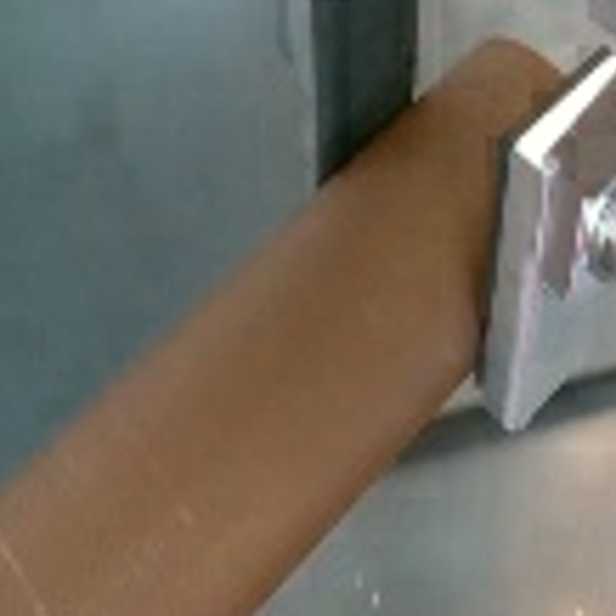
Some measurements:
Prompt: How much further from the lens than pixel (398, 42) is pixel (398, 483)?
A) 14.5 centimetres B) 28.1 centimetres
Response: A

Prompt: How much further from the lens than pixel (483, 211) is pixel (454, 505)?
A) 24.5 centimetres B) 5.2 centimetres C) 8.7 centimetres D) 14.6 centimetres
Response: D

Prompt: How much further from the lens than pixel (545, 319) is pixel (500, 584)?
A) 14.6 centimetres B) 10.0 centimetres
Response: A

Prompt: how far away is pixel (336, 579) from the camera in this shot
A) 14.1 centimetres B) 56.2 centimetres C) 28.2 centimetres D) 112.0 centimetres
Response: C

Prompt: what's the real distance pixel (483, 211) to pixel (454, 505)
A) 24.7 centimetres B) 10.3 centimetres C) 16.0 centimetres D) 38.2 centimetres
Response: C

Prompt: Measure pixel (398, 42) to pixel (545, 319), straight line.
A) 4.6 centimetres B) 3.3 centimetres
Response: A

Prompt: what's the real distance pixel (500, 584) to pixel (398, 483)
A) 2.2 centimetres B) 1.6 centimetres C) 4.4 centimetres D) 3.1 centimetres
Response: C

